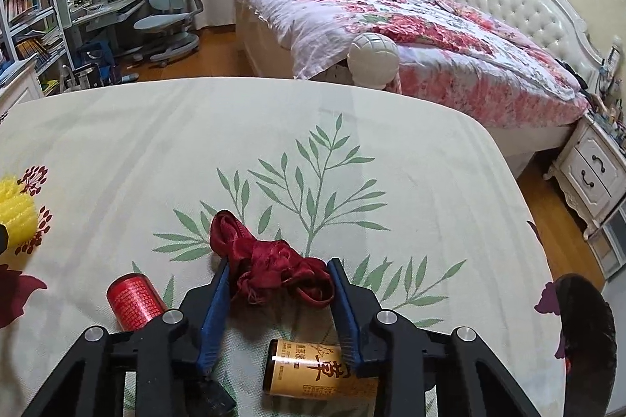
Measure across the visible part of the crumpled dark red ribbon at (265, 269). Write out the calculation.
Actual size ≈ 3.0 cm
Edge pixels: (248, 302), (282, 239)
Size in pixels = √((282 - 248)² + (302 - 239)²) = 72 px
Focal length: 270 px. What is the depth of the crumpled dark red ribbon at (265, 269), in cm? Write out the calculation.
Depth = focal length · actual size / size in pixels = 270 · 3.0 / 72 = 11.2 cm
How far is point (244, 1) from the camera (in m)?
1.049
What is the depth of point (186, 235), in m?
0.144
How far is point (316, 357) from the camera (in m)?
0.087
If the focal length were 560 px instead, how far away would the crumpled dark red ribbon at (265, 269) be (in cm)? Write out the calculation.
Depth = focal length · actual size / size in pixels = 560 · 3.0 / 72 = 23.3 cm
